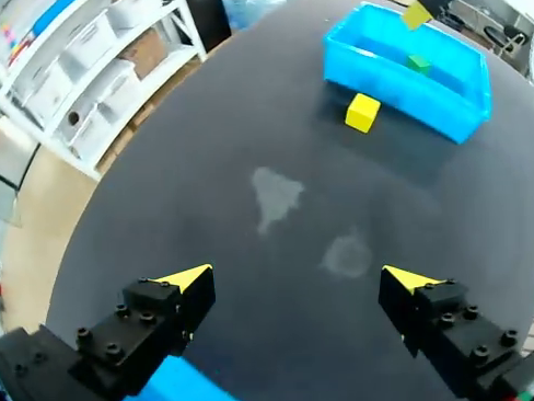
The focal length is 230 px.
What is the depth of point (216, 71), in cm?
33.2
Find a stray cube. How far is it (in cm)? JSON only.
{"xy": [362, 112], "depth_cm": 24.7}
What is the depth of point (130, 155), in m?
0.281
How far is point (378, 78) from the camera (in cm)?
25.3
